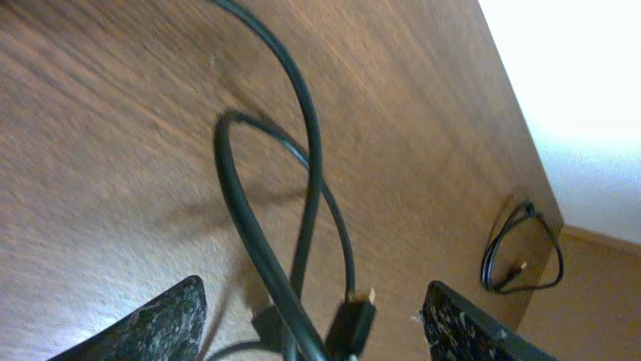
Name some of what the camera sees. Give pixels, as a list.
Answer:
- cables [241, 215]

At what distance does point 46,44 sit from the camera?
12.6 centimetres

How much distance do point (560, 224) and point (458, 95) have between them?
48.7 centimetres

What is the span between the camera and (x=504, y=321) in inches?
21.58

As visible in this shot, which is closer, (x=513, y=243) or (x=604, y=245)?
(x=513, y=243)

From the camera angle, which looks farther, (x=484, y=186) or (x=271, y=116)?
(x=484, y=186)

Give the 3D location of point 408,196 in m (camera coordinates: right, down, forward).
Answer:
(0.078, 0.013, 0.293)

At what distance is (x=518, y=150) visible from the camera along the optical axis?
41.9 centimetres

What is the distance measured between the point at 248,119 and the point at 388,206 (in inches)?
5.84

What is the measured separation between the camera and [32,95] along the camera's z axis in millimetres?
127

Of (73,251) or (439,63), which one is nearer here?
(73,251)

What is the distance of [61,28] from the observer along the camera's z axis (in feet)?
0.418

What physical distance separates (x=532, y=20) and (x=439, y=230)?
8.29 inches

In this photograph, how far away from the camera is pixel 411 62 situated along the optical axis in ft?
0.840

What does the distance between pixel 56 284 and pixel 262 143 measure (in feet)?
0.391

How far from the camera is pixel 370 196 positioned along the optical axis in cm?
26.2

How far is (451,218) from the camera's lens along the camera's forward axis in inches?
13.85

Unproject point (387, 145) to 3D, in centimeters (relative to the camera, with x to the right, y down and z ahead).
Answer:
(5.3, -2.8, 26.1)
